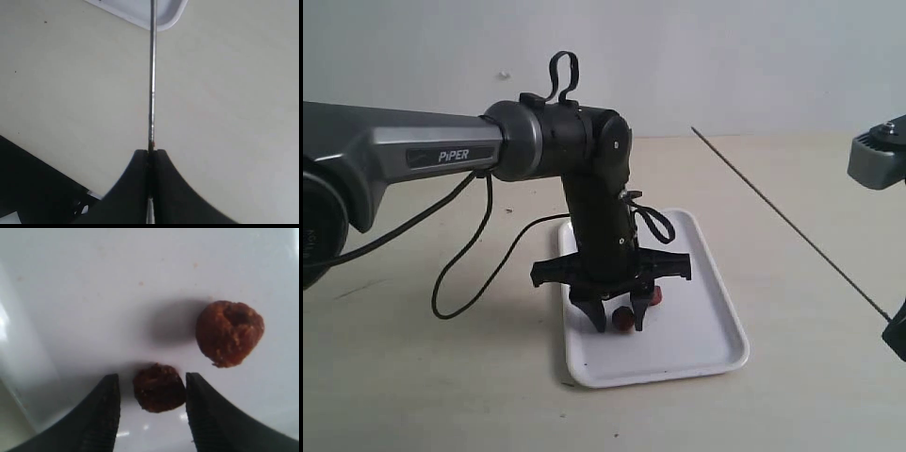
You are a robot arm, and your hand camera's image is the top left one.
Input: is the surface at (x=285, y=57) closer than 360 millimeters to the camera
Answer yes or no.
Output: Yes.
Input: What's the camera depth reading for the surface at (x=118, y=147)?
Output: 308 millimeters.
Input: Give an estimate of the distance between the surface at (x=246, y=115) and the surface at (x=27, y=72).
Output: 289 millimeters.
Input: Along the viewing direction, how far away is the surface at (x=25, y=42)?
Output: 301 millimeters.
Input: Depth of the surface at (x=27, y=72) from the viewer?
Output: 306 millimeters.
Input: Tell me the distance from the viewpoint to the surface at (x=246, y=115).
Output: 291 millimeters.
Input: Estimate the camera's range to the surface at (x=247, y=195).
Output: 303 millimeters.
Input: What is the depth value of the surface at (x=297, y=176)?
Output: 296 millimeters.
